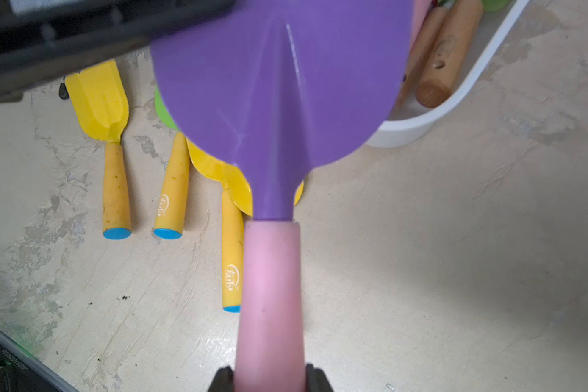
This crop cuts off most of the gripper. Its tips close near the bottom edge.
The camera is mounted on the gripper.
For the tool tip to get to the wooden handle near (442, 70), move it 112 millimetres to the right, 88 millimetres up and 148 millimetres forward.
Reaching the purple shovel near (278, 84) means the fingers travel 2 millimetres to the right, 85 millimetres up and 28 millimetres forward.
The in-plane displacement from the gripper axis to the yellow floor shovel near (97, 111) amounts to 199 millimetres to the left and 50 millimetres up.
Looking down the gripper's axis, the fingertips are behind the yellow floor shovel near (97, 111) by 283 millimetres.
